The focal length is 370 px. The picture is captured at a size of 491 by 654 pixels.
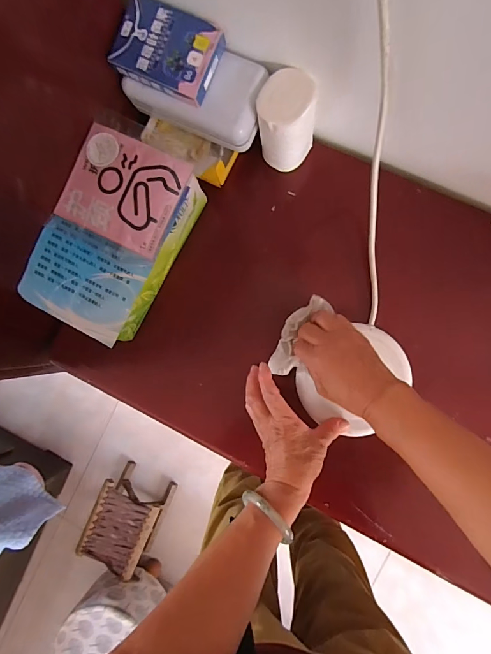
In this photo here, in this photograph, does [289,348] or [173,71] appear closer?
[173,71]

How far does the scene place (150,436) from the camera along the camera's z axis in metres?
1.249

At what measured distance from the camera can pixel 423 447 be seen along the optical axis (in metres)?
0.338

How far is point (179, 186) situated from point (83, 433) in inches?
44.15

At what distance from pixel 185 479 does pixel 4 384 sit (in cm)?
77.0

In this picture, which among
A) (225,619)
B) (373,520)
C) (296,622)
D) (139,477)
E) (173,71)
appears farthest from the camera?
(139,477)

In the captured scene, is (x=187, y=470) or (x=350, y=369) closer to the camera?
(x=350, y=369)

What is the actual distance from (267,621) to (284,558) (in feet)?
1.291

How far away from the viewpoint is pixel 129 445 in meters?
1.263

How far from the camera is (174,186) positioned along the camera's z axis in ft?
1.355

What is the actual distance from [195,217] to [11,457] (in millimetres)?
1096

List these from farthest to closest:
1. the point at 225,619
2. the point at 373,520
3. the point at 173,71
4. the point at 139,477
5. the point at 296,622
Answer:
the point at 139,477
the point at 296,622
the point at 373,520
the point at 173,71
the point at 225,619

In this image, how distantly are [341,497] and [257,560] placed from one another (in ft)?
0.577

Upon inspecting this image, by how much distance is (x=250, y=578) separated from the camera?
0.343 metres

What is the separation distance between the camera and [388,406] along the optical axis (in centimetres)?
36.9

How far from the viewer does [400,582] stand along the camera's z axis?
1235mm

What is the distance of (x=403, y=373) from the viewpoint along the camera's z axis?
1.529ft

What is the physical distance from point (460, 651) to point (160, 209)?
4.878 feet

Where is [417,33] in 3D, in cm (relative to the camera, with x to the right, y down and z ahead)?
(14.8, -25.2, 31.4)

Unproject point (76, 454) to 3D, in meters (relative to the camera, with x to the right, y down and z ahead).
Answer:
(-0.595, 0.447, 1.283)

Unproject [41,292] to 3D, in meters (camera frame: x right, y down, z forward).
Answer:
(-0.246, -0.041, 0.439)

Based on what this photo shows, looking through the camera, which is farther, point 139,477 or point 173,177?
point 139,477

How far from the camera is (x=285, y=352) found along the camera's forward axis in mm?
488
